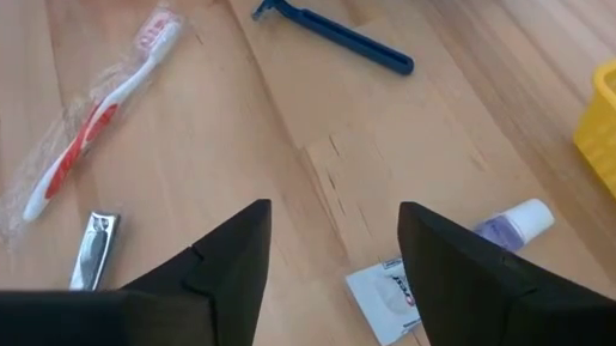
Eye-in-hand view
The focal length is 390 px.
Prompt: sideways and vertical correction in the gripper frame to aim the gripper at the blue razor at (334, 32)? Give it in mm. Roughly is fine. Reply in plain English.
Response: Go 6 mm right and 36 mm up.

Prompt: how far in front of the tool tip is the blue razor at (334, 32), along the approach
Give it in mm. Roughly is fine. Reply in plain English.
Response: 168 mm or so.

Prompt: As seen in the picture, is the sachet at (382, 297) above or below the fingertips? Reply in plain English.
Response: In the picture, the sachet at (382, 297) is below the fingertips.

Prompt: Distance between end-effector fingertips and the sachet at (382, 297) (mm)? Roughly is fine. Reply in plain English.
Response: 95 mm from the fingertips.

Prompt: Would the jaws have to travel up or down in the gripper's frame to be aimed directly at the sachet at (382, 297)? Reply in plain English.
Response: Move down.

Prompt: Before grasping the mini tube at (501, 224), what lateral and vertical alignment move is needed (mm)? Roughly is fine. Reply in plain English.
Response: Adjust 80 mm right and 41 mm down.

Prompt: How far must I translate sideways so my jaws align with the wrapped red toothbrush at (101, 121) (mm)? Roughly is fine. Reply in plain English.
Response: 146 mm left, more or less.

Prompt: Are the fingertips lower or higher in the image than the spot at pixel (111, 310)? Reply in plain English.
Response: The fingertips are higher in the image.

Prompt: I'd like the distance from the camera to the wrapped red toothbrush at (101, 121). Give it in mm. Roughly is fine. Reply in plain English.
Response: It's roughly 252 mm from the lens.

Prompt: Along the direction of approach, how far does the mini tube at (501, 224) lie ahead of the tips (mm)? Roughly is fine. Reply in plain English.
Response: Close to 60 mm.

